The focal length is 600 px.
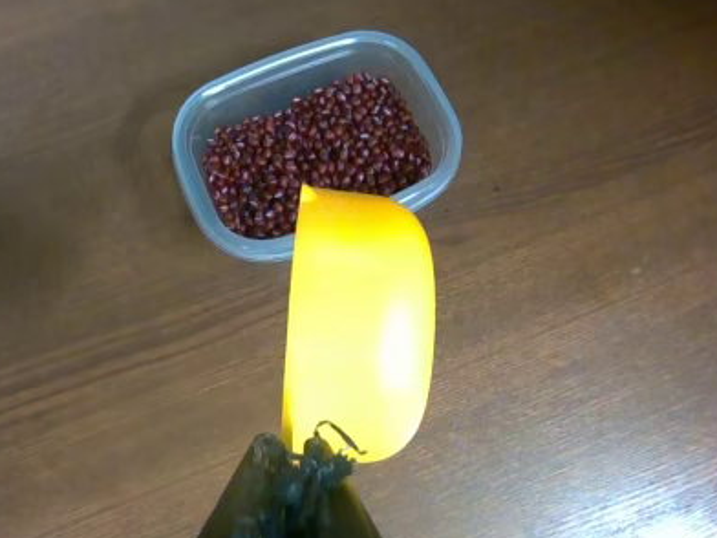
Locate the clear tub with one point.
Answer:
(421, 75)

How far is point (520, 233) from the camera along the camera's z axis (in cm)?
41.5

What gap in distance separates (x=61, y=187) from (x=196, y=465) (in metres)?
0.210

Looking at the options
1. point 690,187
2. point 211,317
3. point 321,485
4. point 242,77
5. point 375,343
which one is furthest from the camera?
point 690,187

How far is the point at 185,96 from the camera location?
0.421 m

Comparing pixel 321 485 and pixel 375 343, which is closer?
pixel 321 485

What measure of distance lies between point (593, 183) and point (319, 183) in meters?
0.199

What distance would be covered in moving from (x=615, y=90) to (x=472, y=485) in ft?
0.991

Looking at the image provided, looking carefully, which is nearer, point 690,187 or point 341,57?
point 341,57

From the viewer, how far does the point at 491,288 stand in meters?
0.402

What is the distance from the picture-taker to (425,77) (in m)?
0.355

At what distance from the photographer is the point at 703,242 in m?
0.427

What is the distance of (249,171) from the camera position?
0.363m

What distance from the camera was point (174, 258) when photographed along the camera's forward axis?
0.385 m

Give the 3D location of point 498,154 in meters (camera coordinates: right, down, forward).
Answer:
(0.098, -0.081, 0.430)

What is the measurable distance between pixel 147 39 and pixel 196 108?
0.467ft

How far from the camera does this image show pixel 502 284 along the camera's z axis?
40.3 centimetres

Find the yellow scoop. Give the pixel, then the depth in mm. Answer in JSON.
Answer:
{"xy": [355, 322], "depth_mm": 103}

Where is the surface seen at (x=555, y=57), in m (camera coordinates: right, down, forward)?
(0.147, -0.160, 0.459)
